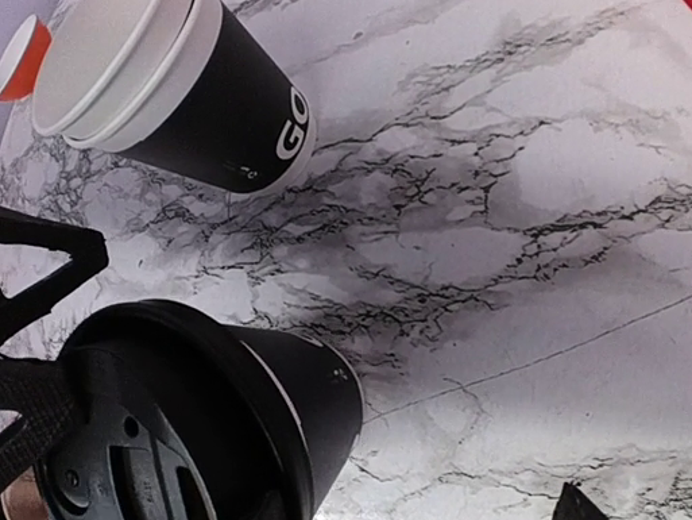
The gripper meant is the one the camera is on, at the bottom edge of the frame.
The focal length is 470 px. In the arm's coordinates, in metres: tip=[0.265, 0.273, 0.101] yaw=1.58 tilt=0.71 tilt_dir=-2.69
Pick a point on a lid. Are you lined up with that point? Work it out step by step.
Lid: at (100, 30)
Spot straight below the gripper: (496, 447)
Offset right in the image ≈ -0.112 m
Offset up in the image ≈ 0.149 m
Image right, in the arm's axes = (cos(yaw), sin(yaw)) = (cos(1.58), sin(1.58)) = (-0.009, 1.000)
Image up, in the arm's axes = (-sin(yaw), cos(yaw)) = (-1.000, -0.009)
Move = offset right × image right + offset up × image up = -0.112 × (-0.009, 1.000) + 0.149 × (-1.000, -0.009) = (-0.148, -0.113) m
New position = tip + move = (0.265, 0.273) + (-0.148, -0.113) = (0.117, 0.160) m
Distance to move = √((-0.148)² + (-0.113)²) = 0.186 m
Lined up (within 0.02 m)? 0.186 ≥ 0.02, so no
